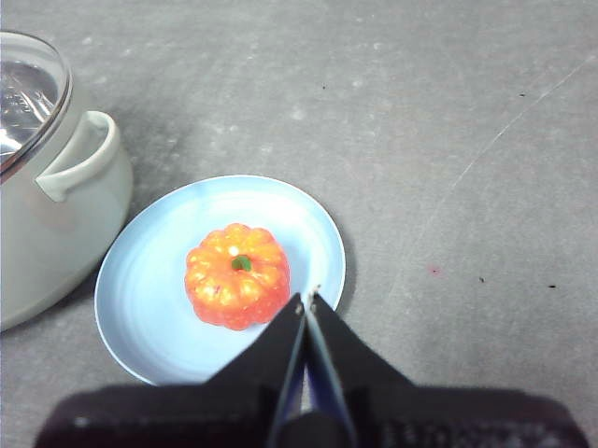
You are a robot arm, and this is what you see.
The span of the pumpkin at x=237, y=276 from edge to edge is 0.08 m.
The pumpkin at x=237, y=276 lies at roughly 0.30 m from the camera.
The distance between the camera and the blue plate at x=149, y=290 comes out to 0.36 m.
